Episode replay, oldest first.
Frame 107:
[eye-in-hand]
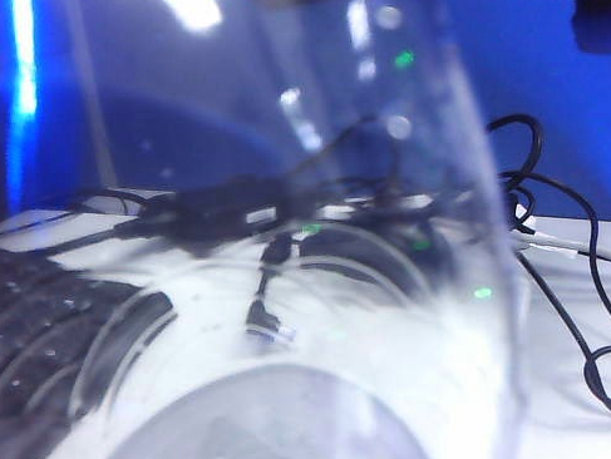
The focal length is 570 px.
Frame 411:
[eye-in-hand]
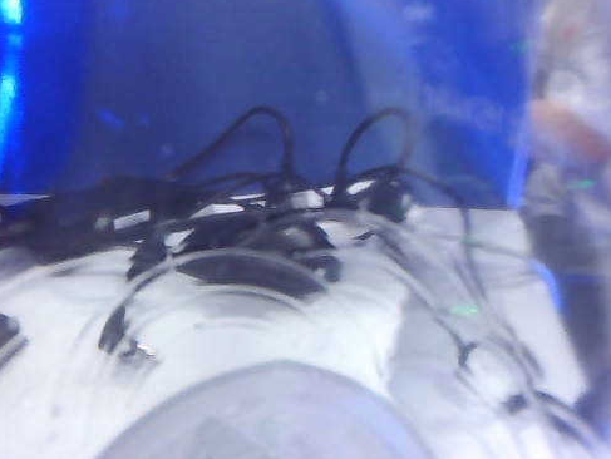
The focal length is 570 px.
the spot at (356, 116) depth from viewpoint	49.2 centimeters
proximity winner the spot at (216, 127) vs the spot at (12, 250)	the spot at (12, 250)
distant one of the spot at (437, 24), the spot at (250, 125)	the spot at (250, 125)
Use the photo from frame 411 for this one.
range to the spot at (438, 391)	30.6 centimeters
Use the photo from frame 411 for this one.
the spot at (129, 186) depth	45.1 centimeters
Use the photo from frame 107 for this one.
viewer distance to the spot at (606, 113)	45.4 centimeters
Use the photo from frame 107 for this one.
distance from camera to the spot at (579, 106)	45.9 centimeters
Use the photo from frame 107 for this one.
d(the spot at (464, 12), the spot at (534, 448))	34.5 centimeters
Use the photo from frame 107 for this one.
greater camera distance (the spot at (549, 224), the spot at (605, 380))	the spot at (549, 224)
